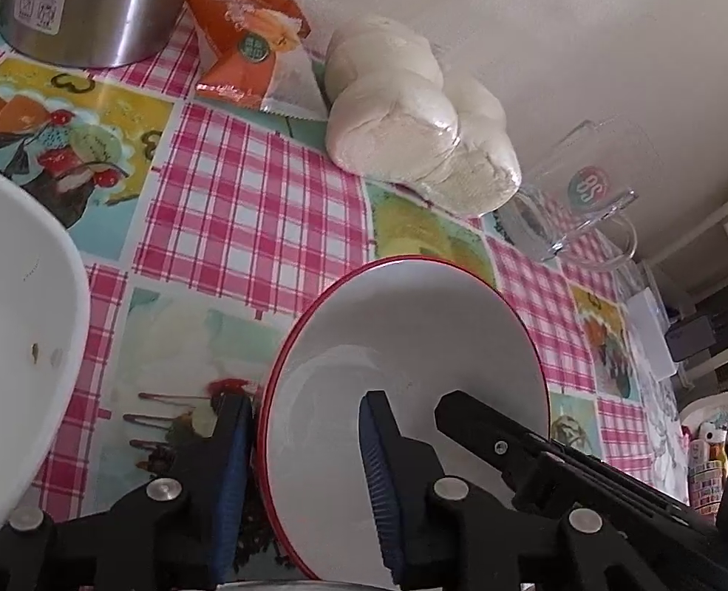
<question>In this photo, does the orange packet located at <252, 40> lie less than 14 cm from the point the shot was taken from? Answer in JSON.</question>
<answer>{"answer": false}</answer>
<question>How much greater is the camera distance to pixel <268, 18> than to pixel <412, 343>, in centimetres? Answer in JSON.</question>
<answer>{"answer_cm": 6.8}</answer>
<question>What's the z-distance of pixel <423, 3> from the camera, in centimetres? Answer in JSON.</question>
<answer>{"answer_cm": 34.6}</answer>
